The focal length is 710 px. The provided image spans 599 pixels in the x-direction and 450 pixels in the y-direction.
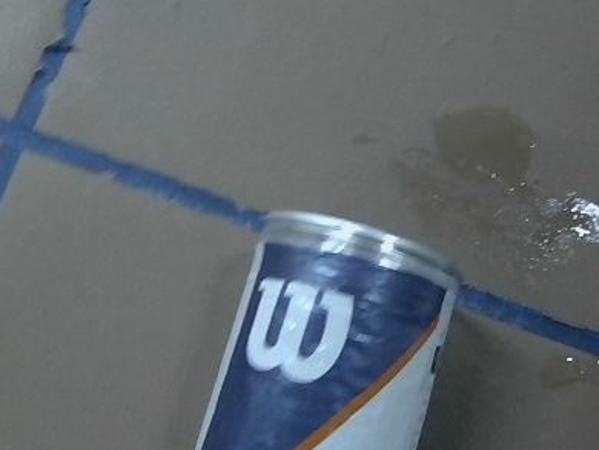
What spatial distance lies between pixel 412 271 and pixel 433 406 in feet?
0.28

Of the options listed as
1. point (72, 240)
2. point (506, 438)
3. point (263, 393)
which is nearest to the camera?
point (263, 393)

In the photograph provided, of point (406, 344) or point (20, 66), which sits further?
point (20, 66)

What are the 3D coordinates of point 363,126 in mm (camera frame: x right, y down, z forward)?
(28, -44, 317)

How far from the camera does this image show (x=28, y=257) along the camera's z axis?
0.31 m

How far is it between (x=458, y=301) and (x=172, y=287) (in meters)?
0.12

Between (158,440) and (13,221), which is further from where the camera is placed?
(13,221)

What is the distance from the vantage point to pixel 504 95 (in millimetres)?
318

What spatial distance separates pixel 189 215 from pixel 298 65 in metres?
0.08

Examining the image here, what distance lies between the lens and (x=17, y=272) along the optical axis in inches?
12.24

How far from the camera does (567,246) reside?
0.30 metres

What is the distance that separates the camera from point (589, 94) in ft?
1.04

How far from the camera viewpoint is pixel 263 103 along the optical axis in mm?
321

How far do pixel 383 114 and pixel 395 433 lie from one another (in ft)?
0.48

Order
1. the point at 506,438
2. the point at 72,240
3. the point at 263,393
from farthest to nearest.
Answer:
the point at 72,240
the point at 506,438
the point at 263,393

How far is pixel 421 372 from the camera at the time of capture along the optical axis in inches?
9.26

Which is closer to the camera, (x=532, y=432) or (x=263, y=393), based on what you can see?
(x=263, y=393)

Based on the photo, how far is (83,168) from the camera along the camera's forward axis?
1.046 feet

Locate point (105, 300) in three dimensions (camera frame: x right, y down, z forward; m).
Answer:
(-0.082, 0.032, 0.307)

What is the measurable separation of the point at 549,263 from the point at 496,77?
87 millimetres

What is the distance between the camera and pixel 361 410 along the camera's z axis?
0.736ft

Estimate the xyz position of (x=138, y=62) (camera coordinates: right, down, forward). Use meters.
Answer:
(-0.071, -0.073, 0.328)

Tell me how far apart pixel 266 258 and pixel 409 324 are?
0.177 feet
